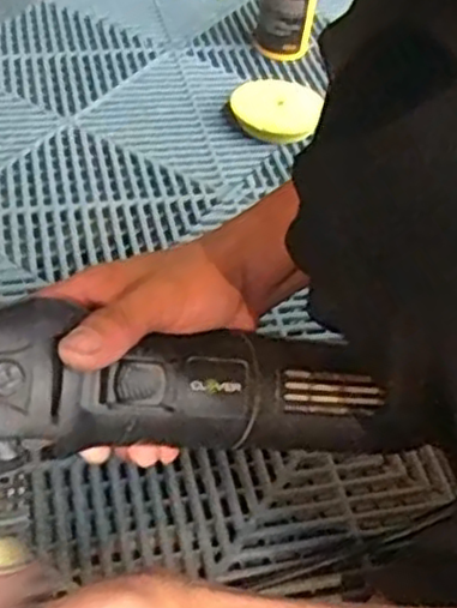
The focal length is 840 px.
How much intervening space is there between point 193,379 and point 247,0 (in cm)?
78.5

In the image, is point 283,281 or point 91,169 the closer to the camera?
point 283,281

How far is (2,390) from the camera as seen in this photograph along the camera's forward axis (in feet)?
1.178

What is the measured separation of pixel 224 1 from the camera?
3.468 ft

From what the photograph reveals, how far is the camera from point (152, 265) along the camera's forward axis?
0.412 m

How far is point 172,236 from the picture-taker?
2.508ft

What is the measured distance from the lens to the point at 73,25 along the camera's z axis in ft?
3.258

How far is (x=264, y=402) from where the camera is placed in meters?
0.413

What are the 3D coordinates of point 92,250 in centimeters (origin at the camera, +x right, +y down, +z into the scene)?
(-12.1, -4.8, 74.2)

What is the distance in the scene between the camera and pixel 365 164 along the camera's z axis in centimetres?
20.2

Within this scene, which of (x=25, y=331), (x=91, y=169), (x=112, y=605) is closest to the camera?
(x=112, y=605)

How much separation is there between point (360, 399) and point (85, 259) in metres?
0.374

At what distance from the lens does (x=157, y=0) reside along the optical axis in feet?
3.419

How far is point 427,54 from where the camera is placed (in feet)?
0.621

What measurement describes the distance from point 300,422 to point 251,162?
1.527 feet

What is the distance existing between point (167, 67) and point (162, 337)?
62.4cm

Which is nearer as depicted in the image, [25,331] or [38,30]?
[25,331]

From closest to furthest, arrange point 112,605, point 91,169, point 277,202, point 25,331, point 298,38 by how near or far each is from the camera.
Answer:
point 112,605 < point 25,331 < point 277,202 < point 91,169 < point 298,38

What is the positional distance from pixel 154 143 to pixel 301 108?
0.512 feet

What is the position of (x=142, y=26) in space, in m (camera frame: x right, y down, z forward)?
(-0.104, -0.332, 0.999)

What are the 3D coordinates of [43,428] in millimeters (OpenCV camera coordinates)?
(-83, 56, 372)

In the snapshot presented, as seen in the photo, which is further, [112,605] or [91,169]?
[91,169]

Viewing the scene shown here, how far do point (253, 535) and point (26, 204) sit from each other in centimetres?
38.4
